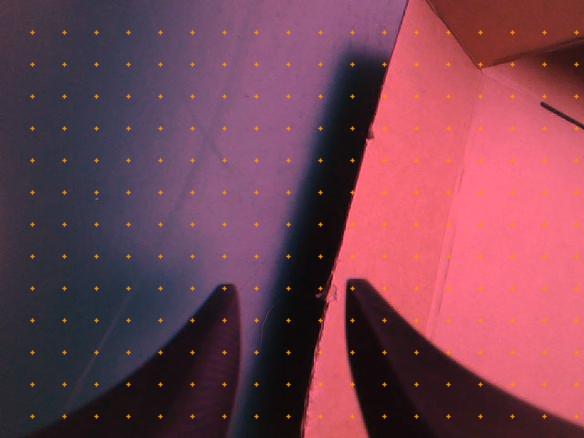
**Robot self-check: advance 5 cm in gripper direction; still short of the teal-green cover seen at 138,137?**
Yep

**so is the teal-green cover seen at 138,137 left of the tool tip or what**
Yep

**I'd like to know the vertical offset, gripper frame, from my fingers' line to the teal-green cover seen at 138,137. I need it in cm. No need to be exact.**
Up: 2 cm

